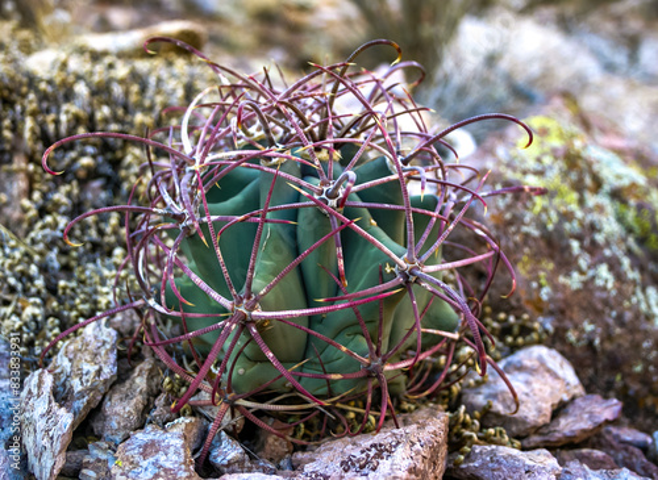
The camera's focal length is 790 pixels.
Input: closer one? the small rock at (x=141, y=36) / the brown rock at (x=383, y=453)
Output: The brown rock is in front.
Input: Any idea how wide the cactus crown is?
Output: Close to 18.4 centimetres.
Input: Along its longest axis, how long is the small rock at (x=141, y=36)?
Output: Best guess, 10.2 centimetres.
